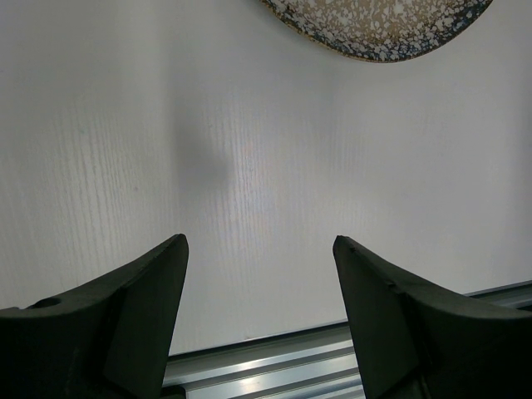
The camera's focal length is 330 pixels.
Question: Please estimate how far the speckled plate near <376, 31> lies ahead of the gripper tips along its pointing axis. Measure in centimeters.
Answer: ~19 cm.

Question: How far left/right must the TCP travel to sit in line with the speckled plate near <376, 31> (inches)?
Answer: Right: 3 in.

